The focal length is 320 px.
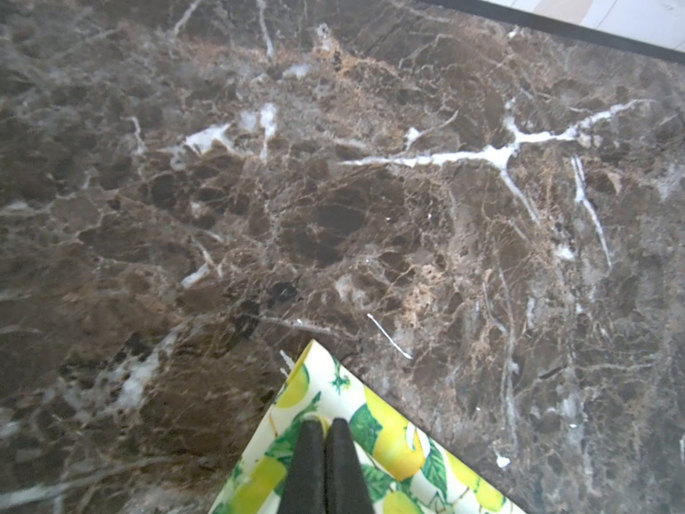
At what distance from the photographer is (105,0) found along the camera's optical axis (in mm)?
128

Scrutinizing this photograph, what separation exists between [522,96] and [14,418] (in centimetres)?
28.7

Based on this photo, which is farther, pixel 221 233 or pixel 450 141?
pixel 450 141

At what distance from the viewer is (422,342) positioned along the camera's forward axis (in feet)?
0.500

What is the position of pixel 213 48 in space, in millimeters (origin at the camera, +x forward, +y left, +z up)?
(142, 59, 88)

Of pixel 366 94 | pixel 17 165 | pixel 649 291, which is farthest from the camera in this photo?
pixel 649 291

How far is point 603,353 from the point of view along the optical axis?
19.5cm

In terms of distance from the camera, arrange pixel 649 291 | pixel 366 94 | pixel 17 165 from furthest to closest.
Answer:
pixel 649 291 > pixel 366 94 > pixel 17 165

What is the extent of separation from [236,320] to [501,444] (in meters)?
0.134

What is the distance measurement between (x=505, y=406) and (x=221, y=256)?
0.148m

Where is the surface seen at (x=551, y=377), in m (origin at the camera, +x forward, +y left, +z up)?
(0.177, -0.109, -0.059)

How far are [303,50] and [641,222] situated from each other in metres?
0.248

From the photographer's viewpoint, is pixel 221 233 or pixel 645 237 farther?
pixel 645 237

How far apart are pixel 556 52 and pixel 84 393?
1.074 feet

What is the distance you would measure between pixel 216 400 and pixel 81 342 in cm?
4.9

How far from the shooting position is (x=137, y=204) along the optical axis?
4.65 inches

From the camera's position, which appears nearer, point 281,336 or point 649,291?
point 281,336

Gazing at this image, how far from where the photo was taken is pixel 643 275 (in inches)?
8.80

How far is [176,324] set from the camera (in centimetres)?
11.5

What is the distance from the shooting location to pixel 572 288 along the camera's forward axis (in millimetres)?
196

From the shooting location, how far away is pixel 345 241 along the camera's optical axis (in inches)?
5.81

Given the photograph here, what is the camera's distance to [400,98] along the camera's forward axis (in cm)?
17.7

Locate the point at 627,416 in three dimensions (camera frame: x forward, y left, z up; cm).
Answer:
(19.2, -15.9, -8.4)
